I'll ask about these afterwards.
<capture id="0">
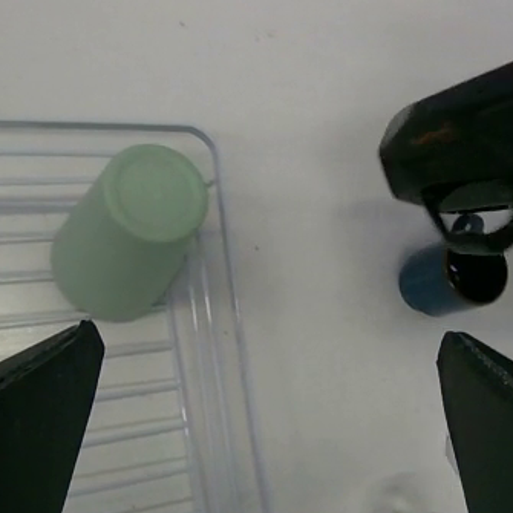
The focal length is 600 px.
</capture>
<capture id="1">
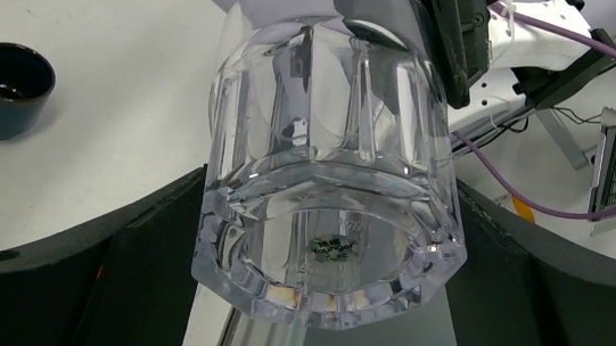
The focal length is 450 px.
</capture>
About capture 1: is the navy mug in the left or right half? Left.
